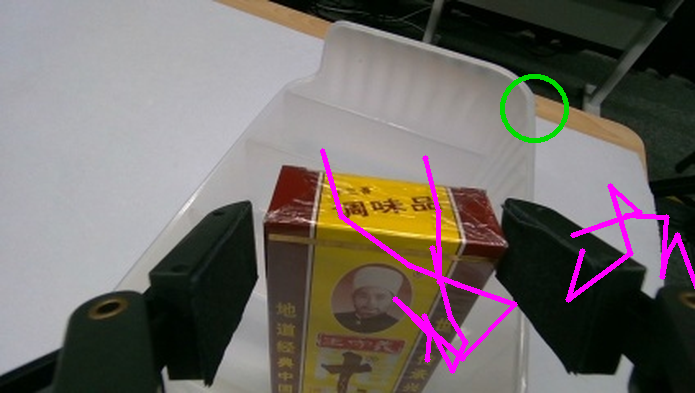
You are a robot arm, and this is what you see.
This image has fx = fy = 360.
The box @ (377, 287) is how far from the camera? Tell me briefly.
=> Roughly 9.7 cm.
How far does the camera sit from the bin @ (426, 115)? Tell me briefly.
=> Estimated at 23.9 cm.
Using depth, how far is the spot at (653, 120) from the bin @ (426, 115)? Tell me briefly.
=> Approximately 187.8 cm.
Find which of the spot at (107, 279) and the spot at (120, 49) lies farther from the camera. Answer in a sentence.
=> The farther one is the spot at (120, 49).
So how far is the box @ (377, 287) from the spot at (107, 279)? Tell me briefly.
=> Around 17.6 cm, point to point.
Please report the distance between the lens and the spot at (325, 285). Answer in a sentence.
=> Its depth is about 9.7 cm.
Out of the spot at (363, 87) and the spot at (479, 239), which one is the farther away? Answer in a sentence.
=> I'd go with the spot at (363, 87).
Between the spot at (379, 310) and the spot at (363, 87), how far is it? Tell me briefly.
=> approx 17.2 cm
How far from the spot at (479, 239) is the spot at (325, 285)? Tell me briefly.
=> Straight line: 4.2 cm.
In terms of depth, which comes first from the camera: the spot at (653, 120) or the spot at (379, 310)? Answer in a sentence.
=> The spot at (379, 310) is nearer the lens.
